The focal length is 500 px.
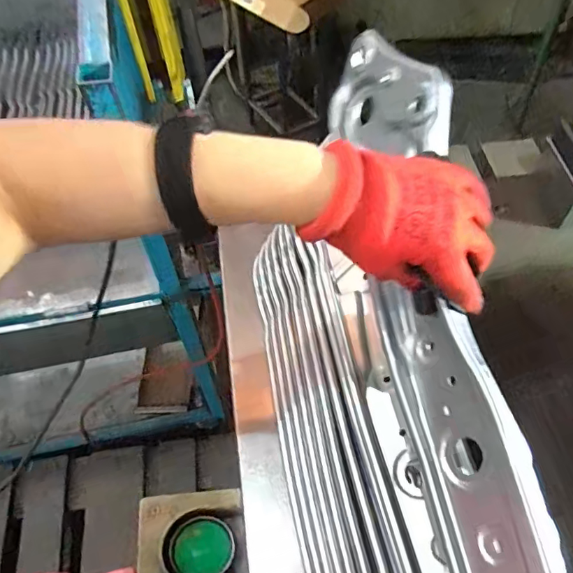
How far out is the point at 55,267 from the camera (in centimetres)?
104.0

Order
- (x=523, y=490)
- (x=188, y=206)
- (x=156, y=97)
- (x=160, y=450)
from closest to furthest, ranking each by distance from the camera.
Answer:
(x=523, y=490) → (x=156, y=97) → (x=188, y=206) → (x=160, y=450)

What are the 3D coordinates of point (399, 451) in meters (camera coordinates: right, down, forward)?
(0.092, 0.136, 0.385)

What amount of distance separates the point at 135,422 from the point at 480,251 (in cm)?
130.0

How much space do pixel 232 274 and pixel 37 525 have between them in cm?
89.3

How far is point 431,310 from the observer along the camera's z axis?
349mm

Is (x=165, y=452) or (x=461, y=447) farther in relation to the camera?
(x=165, y=452)

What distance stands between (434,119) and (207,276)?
0.654 m

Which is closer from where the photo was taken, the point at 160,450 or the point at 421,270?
the point at 421,270

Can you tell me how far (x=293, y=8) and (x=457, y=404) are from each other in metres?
1.877

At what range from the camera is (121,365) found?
152.8 centimetres

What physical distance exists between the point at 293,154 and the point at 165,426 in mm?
1268

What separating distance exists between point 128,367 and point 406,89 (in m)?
1.322

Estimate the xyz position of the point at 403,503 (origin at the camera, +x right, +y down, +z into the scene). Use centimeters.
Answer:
(9.2, 17.1, 36.4)

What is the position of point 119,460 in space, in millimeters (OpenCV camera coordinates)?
(-476, 509, 1429)

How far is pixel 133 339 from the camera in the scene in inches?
41.39

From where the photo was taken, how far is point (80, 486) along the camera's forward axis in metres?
1.399

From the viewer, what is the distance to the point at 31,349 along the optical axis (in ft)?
3.256

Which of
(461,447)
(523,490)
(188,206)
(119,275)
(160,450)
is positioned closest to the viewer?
(523,490)

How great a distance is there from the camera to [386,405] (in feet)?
1.343

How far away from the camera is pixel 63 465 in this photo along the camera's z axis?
4.645 ft

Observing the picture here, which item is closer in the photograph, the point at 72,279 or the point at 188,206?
the point at 188,206

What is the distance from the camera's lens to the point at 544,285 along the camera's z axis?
0.472 m
